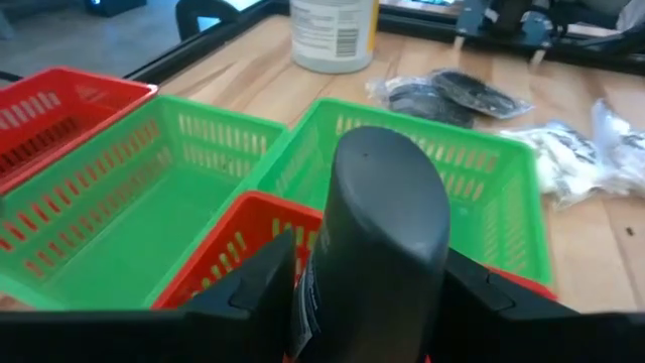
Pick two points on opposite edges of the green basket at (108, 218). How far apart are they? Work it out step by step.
Real span ≈ 15.2 cm
Opposite edges: (31, 305), (202, 105)
Apparent span = √((202 − 31)² + (305 − 105)²) = 263 px
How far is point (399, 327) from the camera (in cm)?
6.3
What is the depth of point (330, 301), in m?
0.069
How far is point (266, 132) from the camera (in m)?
0.223
